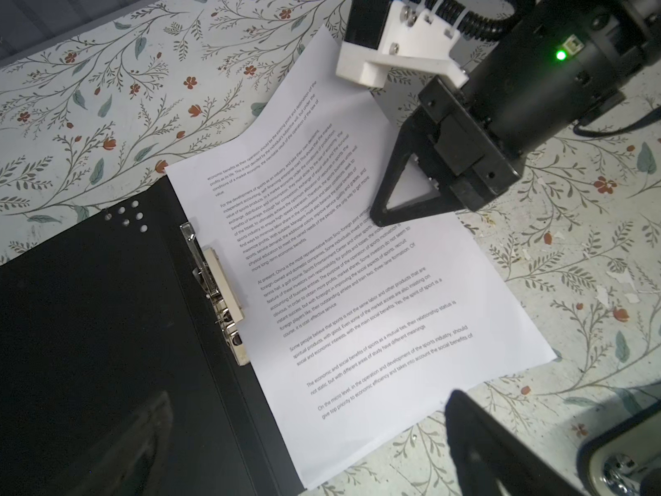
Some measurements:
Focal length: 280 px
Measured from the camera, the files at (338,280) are 0.26 m away.
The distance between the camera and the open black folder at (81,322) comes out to 0.25 m.
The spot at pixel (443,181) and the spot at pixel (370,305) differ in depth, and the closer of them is the spot at pixel (443,181).
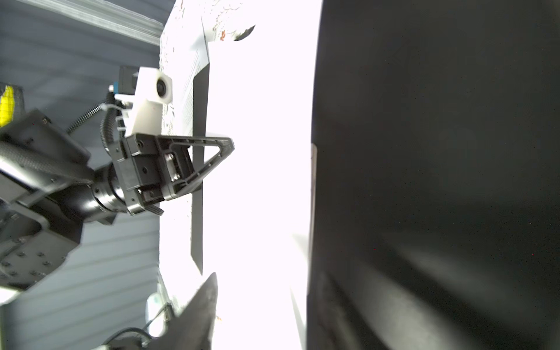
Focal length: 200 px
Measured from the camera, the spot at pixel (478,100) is 0.07 m away.
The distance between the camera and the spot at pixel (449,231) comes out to 0.08 m.
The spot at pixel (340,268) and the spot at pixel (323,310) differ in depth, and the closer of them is the spot at pixel (323,310).
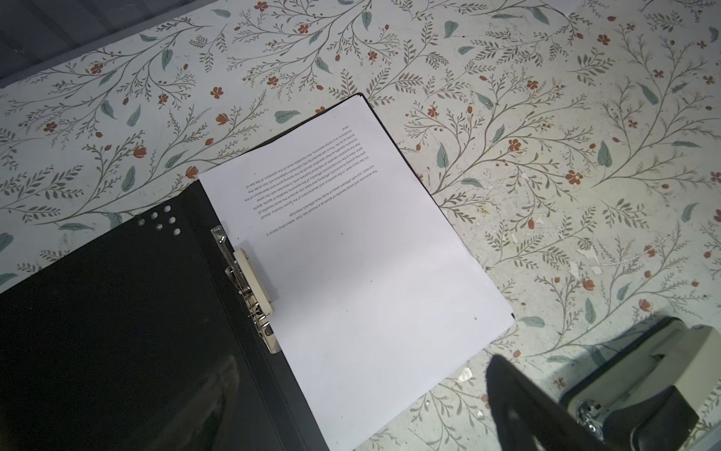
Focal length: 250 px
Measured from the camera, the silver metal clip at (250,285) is 0.25 m away.
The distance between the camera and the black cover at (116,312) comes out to 0.27 m.
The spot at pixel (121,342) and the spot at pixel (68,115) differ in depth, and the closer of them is the spot at pixel (121,342).
